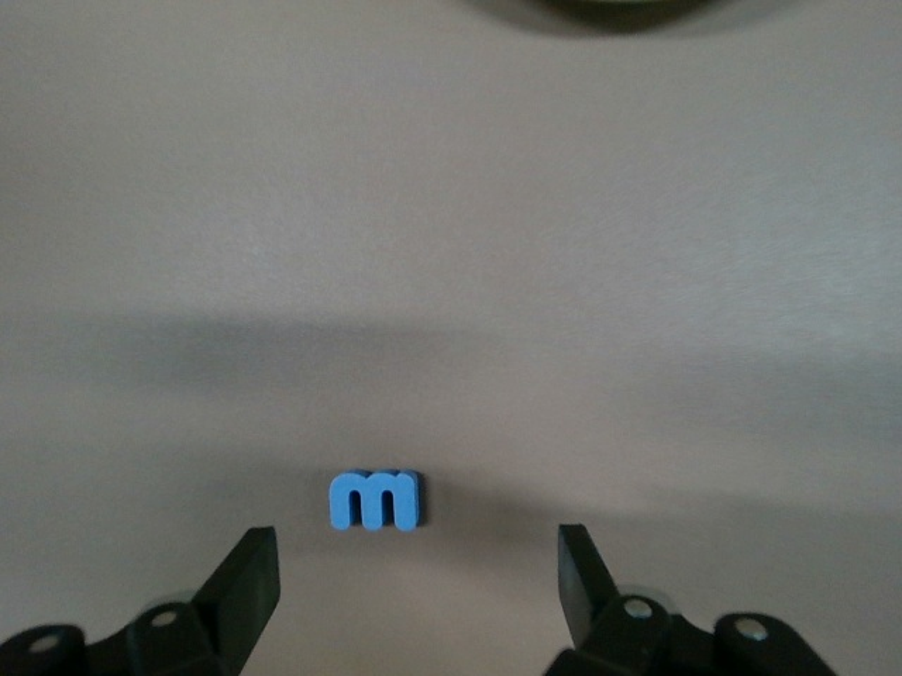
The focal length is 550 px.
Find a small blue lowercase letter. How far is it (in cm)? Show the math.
Position in the image: (375, 502)
Edge pixels: (329, 501), (423, 501)
Span in the image = 423 - 329 = 94 px
True span ≈ 3.9 cm
Distance from the camera = focal length * true span / span in the image = 550 * 3.9 / 94 = 22.8 cm
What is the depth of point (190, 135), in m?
0.234
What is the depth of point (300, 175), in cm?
22.9
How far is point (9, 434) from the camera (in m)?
0.251
